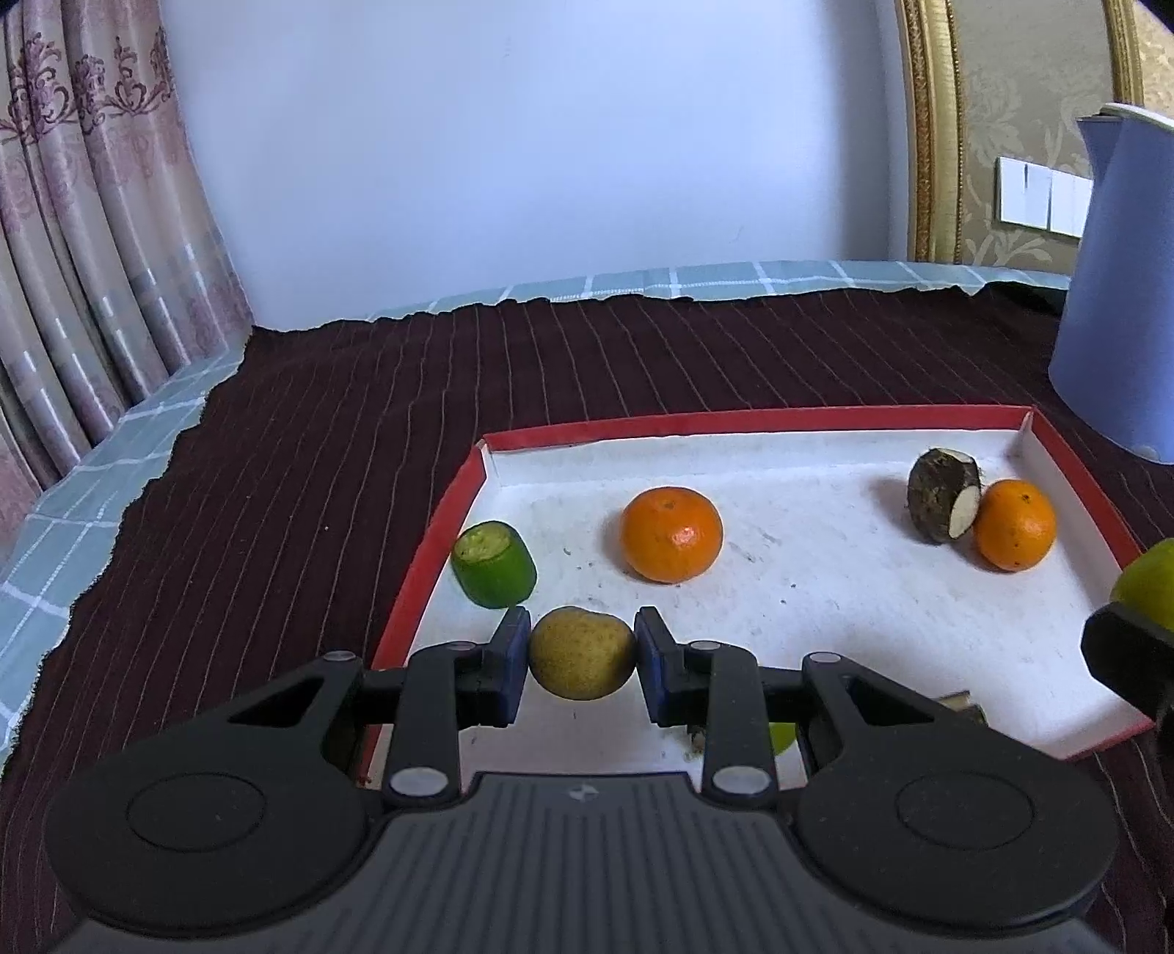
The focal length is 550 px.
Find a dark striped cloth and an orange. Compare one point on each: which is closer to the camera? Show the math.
Dark striped cloth: at (275, 538), depth ≈ 30.2 cm
Orange: at (670, 531), depth ≈ 21.9 cm
Comparison: 21.9 < 30.2
Answer: orange
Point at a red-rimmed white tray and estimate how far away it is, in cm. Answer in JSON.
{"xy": [821, 564], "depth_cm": 22.4}
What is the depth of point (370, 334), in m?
0.541
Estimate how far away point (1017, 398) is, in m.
0.292
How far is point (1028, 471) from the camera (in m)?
0.232
